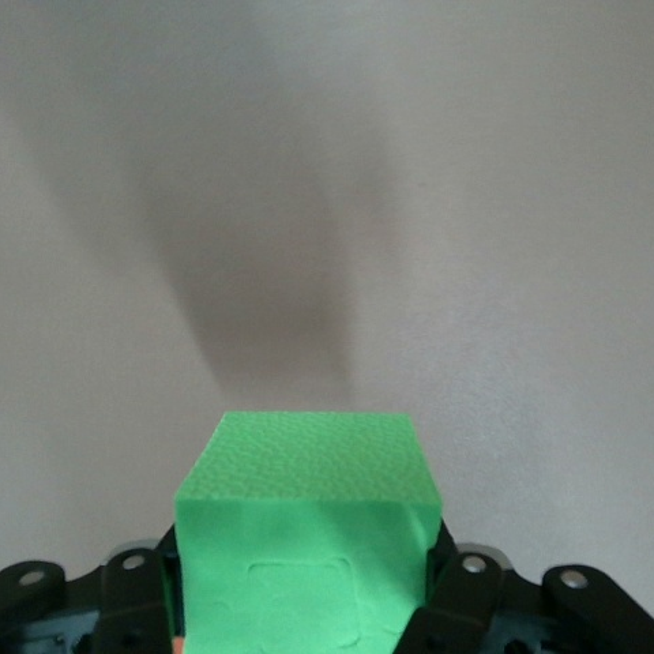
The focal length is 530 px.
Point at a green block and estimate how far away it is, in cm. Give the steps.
Location: (308, 511)
Edges: (177, 533), (436, 533)
Span in pixels = 436 − 177 = 259 px
Physical span ≈ 5.8 cm
Distance = focal length × physical span ÷ span in pixels = 530 × 5.8 ÷ 259 = 11.9 cm
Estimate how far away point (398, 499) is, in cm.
11.7
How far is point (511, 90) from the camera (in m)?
0.211
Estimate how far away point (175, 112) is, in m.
0.216
